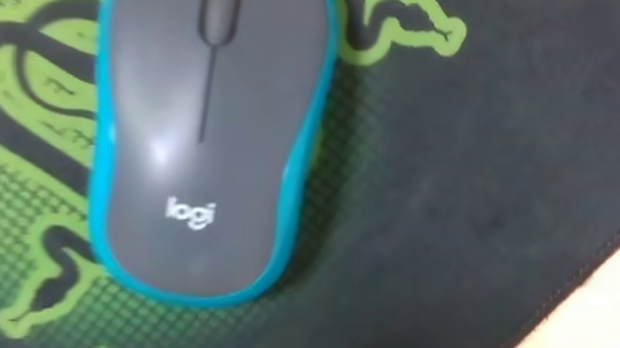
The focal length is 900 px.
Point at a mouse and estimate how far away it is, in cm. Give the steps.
Pixel: (219, 26)
Edge pixels: (97, 106), (319, 125)
Apparent size = √((319 - 97)² + (125 - 106)²) = 223 px
True size ≈ 5.5 cm
Depth = focal length × true size / apparent size = 900 × 5.5 / 223 = 22.2 cm
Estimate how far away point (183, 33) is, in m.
0.215
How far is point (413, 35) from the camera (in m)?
0.242
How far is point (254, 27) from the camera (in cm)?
21.6
